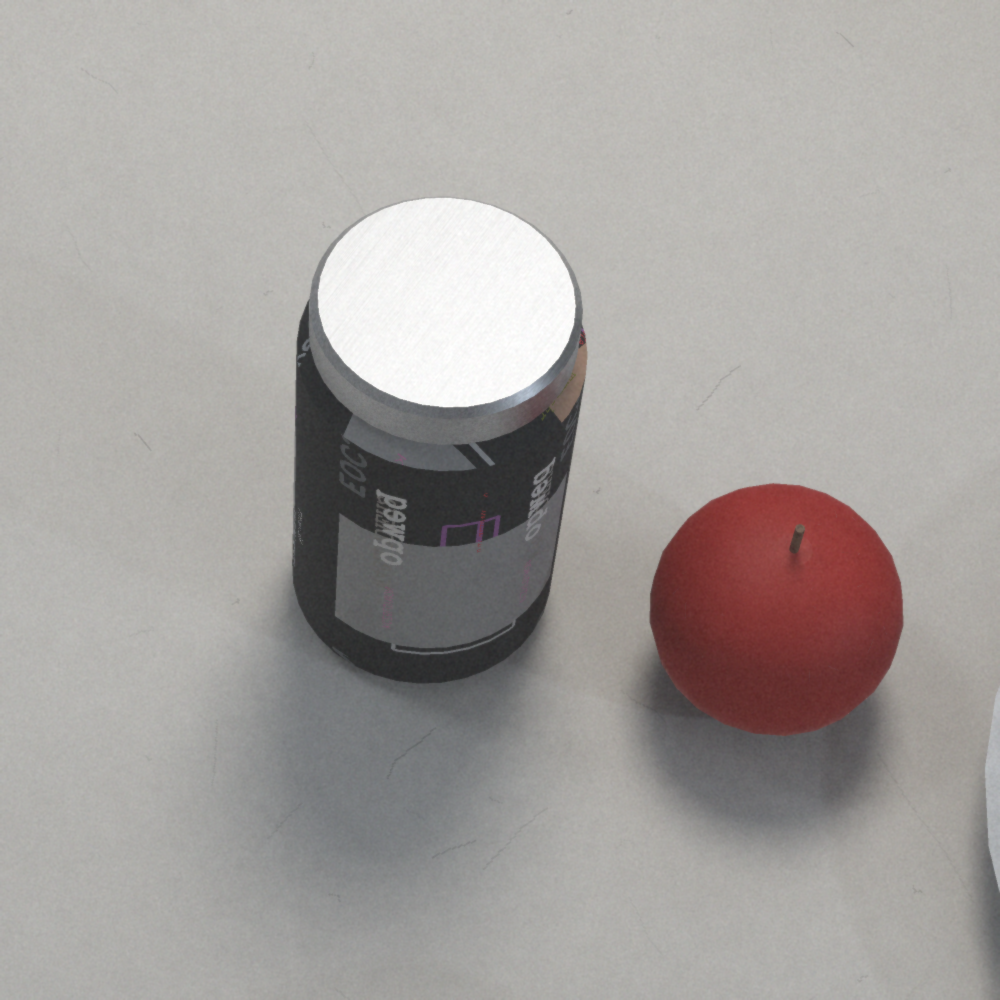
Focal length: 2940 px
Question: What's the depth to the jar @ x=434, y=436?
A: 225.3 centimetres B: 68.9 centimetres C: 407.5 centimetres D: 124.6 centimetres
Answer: B

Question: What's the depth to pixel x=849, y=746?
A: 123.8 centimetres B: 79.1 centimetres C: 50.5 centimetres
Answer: B

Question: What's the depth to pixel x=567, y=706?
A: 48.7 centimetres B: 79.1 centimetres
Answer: B

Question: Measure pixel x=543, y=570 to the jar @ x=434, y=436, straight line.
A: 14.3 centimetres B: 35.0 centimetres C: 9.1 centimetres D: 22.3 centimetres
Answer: C

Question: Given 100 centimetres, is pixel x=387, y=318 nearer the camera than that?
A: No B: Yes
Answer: B

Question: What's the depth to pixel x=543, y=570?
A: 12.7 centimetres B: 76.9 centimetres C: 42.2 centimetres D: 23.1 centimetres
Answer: B

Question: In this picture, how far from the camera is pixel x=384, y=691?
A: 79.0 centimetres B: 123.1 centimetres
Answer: A

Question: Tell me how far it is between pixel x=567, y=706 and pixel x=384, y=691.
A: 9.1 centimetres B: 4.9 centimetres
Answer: B

